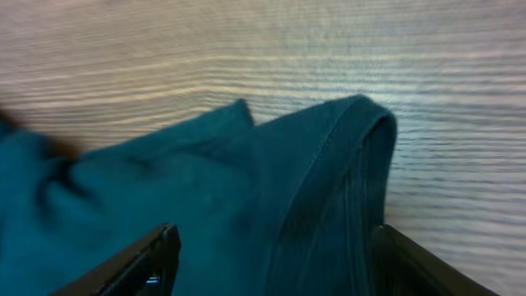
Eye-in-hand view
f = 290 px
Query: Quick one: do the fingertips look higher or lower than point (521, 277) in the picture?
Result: Higher.
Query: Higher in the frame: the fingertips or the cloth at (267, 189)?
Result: The cloth at (267, 189).
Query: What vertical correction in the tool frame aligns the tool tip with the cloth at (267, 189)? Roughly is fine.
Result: Down 2 cm.
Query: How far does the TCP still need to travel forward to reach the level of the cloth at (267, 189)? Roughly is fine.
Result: 6 cm.
